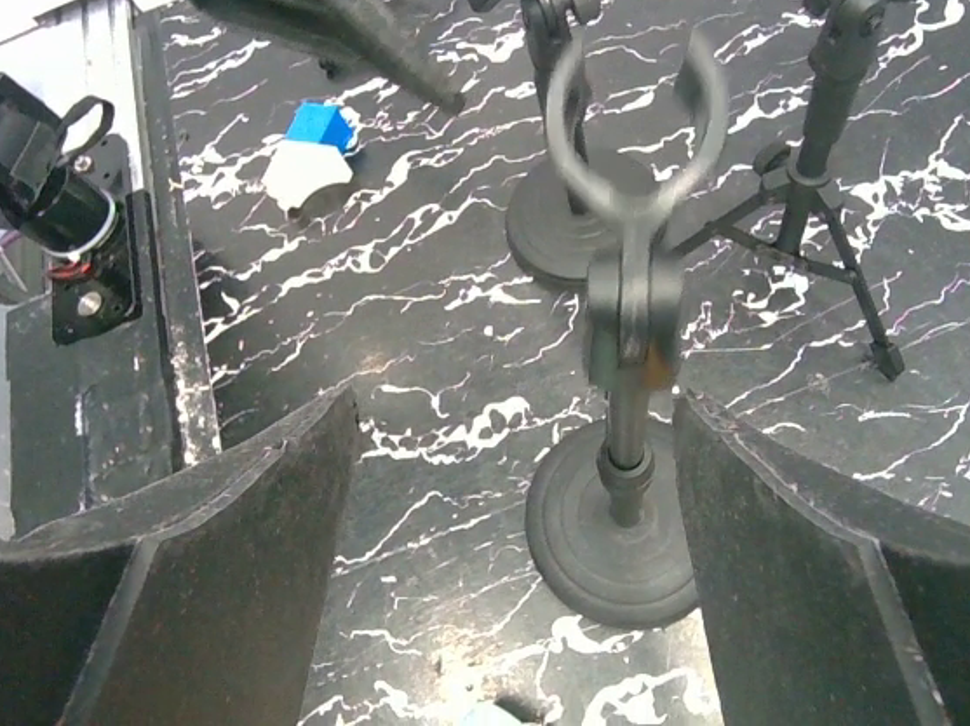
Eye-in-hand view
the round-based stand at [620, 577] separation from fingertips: 0.26 m
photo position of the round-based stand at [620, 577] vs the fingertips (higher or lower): lower
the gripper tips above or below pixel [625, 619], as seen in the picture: above
